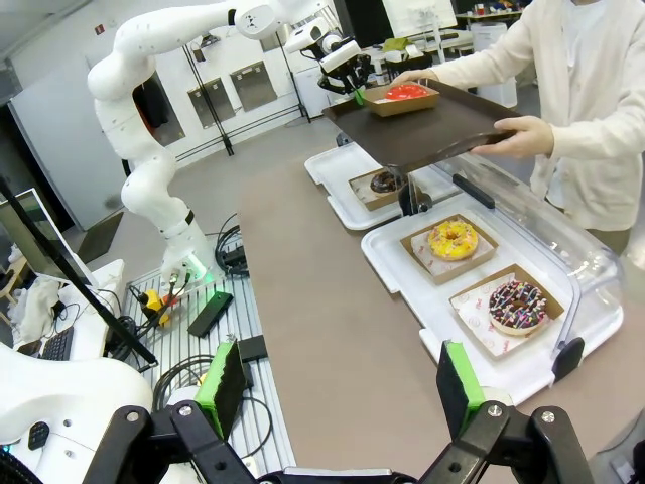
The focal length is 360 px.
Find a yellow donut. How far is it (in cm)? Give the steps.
Position in the image: (454, 239)
Endpoints: (429, 240), (478, 240)
Size in pixels = 478 - 429 = 49 px
True size: about 9.3 cm
Distance from the camera = focal length * true size / size in pixels = 360 * 9.3 / 49 = 68.3 cm
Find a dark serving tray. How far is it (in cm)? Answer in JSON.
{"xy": [410, 141], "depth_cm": 59.1}
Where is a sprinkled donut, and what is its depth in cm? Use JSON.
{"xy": [518, 305], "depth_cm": 49.2}
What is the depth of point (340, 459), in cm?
44.0
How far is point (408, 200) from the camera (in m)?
0.748
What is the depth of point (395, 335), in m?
0.576
